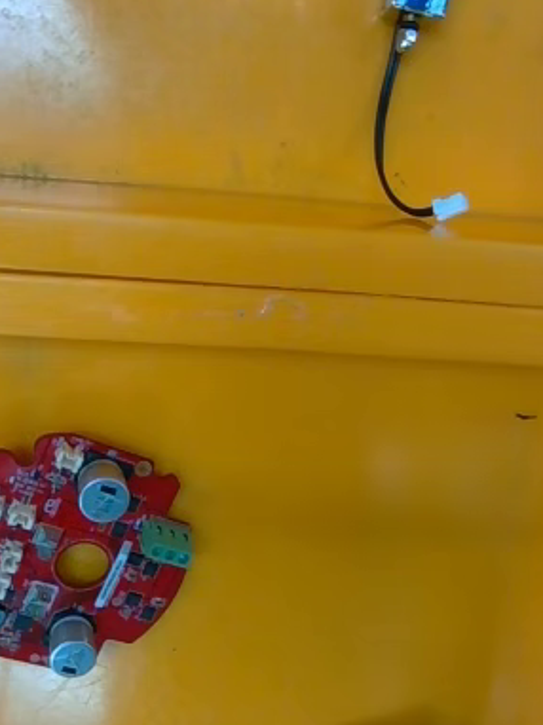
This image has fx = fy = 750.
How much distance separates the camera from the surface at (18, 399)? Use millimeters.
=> 244 mm.
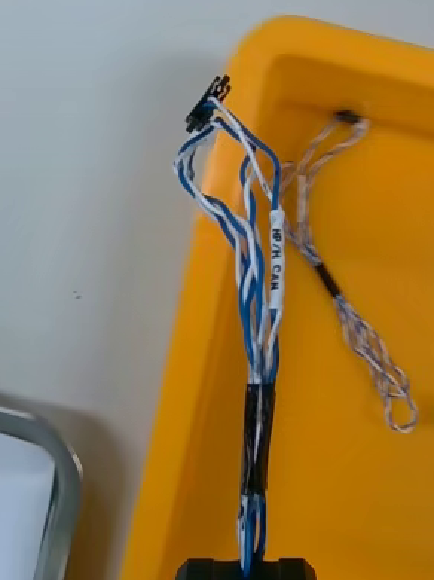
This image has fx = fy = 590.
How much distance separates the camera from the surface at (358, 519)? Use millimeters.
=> 316 mm.
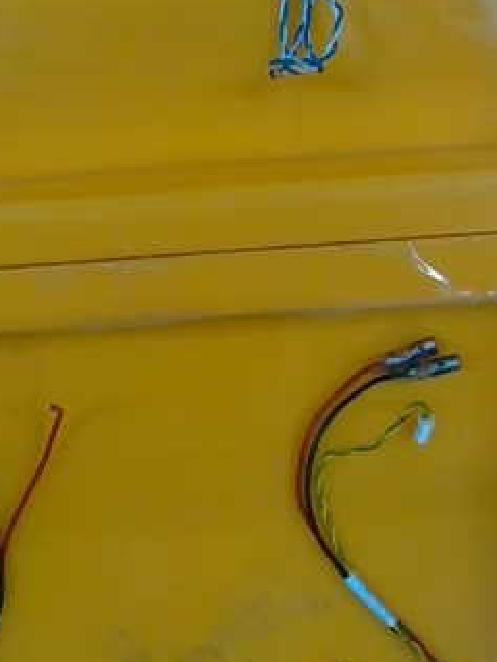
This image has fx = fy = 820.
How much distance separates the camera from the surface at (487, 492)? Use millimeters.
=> 281 mm.
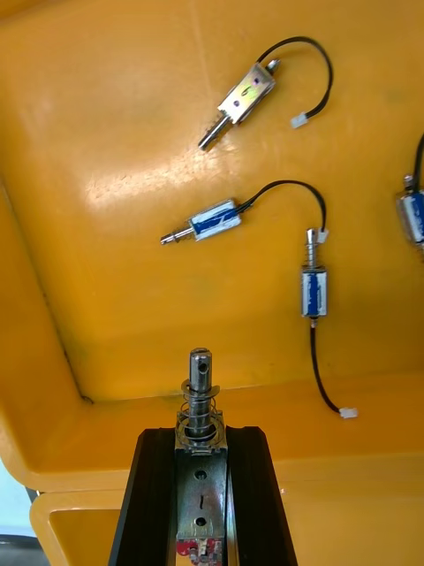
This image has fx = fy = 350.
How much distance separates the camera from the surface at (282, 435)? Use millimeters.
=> 203 mm.
